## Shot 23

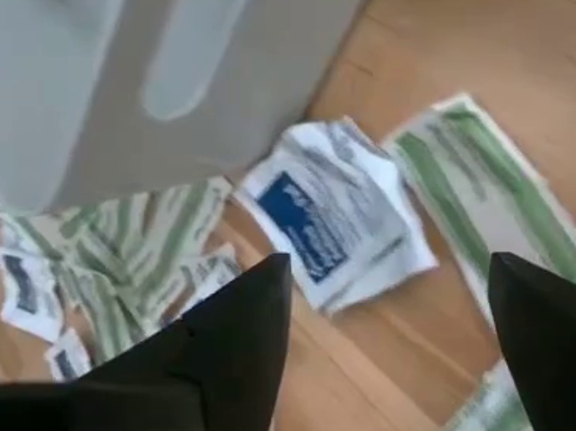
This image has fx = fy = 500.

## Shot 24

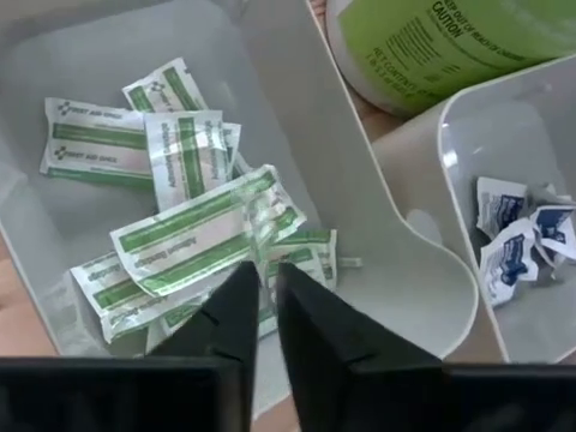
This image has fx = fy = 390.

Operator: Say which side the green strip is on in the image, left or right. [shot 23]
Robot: Right.
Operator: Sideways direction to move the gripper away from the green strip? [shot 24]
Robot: Right.
